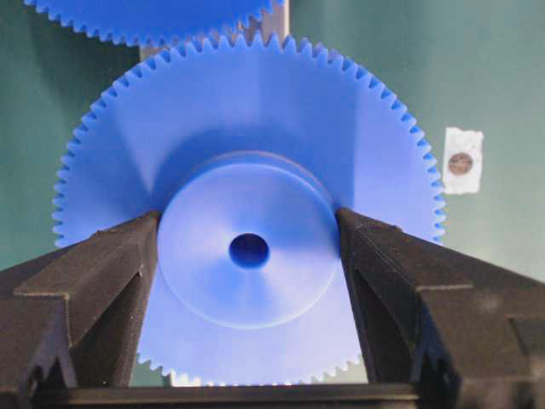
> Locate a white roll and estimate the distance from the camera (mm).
can't see any white roll
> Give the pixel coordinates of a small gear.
x=255, y=111
